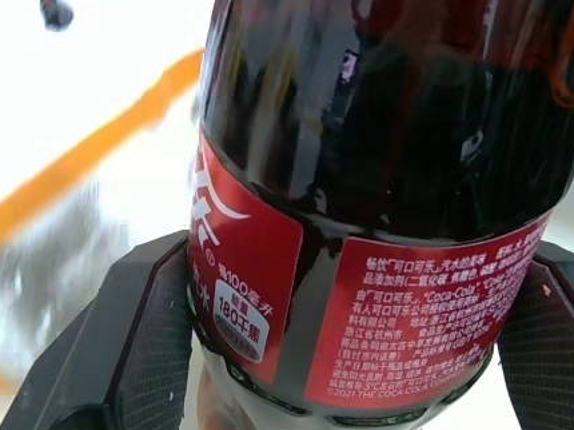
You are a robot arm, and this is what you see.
Operator: is the spot at <330, 274> nearer to camera compared to the spot at <183, 249>
Return a boolean.
Robot: true
Operator: Distance of the spot at <519, 366> from the lens?
Robot: 0.082m
Operator: What is the true 3D distance from the spot at <294, 265> to the spot at <183, 249>?
Robot: 0.031m
Operator: How far is the spot at <240, 261> from where the picture was taken?
Robot: 0.066m
Operator: How far into the scene is the spot at <415, 390>, counting from the camera?
Robot: 0.071m
